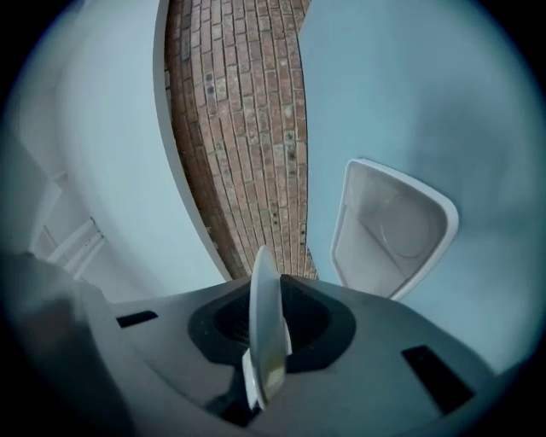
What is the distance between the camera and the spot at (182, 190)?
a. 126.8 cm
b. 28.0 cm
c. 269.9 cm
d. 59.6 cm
d. 59.6 cm
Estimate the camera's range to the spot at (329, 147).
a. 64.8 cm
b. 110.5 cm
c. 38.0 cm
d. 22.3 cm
c. 38.0 cm
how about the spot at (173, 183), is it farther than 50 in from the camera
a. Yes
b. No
b. No
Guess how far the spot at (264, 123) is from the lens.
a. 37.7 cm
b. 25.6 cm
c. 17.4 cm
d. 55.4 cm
d. 55.4 cm
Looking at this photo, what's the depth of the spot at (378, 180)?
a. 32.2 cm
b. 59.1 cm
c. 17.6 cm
c. 17.6 cm
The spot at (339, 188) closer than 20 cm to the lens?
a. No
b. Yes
a. No
